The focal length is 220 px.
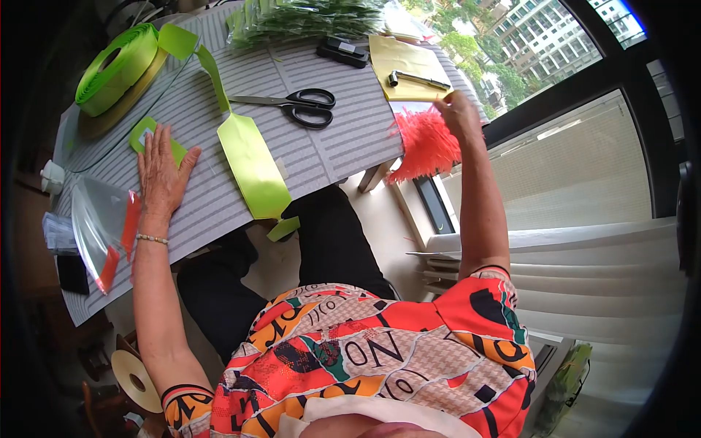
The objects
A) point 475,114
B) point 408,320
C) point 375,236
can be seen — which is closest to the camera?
point 408,320

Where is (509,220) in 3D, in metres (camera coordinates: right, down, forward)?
(4.897, 0.032, 5.816)

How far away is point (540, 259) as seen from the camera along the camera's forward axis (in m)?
0.454

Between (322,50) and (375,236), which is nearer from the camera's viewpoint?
(322,50)

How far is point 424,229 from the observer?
118.5cm

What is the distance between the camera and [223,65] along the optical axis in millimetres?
307

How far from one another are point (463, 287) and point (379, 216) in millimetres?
958

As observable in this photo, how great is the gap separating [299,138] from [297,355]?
31.5 cm

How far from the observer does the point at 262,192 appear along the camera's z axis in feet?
1.012

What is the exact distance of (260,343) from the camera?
0.282 m

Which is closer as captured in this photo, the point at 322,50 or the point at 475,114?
the point at 475,114

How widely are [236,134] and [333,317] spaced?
309 millimetres

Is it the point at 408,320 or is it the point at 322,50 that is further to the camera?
the point at 322,50

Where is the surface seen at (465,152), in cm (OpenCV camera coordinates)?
(17.6, -10.5, 31.1)

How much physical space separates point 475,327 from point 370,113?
37.2 cm

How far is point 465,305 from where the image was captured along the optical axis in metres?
0.233

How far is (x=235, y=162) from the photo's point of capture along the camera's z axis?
0.286 m

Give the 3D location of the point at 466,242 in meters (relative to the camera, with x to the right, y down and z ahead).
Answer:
(0.184, 0.038, 0.334)

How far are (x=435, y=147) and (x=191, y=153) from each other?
16.94 inches

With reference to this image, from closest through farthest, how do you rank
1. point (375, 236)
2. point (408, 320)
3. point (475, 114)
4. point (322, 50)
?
point (408, 320) → point (475, 114) → point (322, 50) → point (375, 236)

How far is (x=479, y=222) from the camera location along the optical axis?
29.8cm

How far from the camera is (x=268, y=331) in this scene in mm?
301

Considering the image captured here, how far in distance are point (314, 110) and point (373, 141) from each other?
113 millimetres
